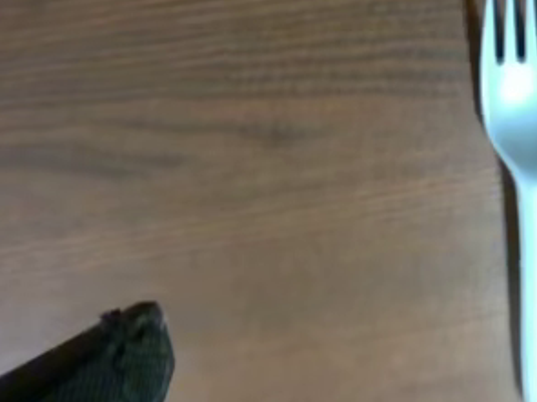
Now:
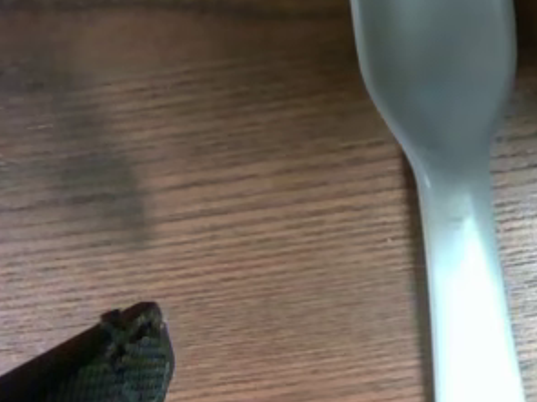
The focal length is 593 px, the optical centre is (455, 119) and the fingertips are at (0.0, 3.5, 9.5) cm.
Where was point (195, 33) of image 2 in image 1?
[386, 106]
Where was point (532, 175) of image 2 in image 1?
out of view
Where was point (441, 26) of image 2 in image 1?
[531, 102]
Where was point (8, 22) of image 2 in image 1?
[284, 104]
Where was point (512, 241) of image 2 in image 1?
out of view
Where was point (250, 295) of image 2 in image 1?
[406, 260]
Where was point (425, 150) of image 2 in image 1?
[522, 171]
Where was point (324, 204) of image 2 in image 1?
[455, 202]
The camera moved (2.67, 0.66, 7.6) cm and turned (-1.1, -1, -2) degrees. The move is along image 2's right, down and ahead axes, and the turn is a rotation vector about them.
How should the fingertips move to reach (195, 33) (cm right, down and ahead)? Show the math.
In image 1: (386, 106)
Lens distortion: small
With the camera's turn undone = (386, 106) rotated by (1.1, 1, 2) degrees = (397, 92)
Parallax in x = 397 - 195 = 202 px
Pixels from centre = 397 - 455 = -58 px
Depth = (focal length · move right - pixels from centre · move ahead) / parallax = (593 · 2.67 - (-58) · 7.6) / 202 = (1583.31 - (-440.8)) / 202 = 2024.11 / 202 = 10.0 cm
Right of the camera = (x - centre x) · depth / focal length = (195 - 455) · 10.0 / 593 = -4.4 cm
Down from the camera = (y - centre y) · depth / focal length = (33 - 119) · 10.0 / 593 = -1.5 cm
From the fingertips = (right, down, depth) - fingertips = (-4.4, -1.5, 10.0) - (0.0, 3.5, 9.5) = (-4.4, -5.0, 0.5) cm
Between the fingers? no
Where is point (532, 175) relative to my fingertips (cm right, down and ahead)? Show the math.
In image 1: out of view, so can't triangulate
Depth ≈ 11.0 cm
Right of the camera = (x - centre x) · depth / focal length = (532 - 455) · 11.0 / 593 = 1.4 cm
Down from the camera = (y - centre y) · depth / focal length = (175 - 119) · 11.0 / 593 = 1.0 cm
From the fingertips = (right, down, depth) - fingertips = (1.4, 1.0, 11.0) - (0.0, 3.5, 9.5) = (1.4, -2.5, 1.5) cm
Between the fingers? no
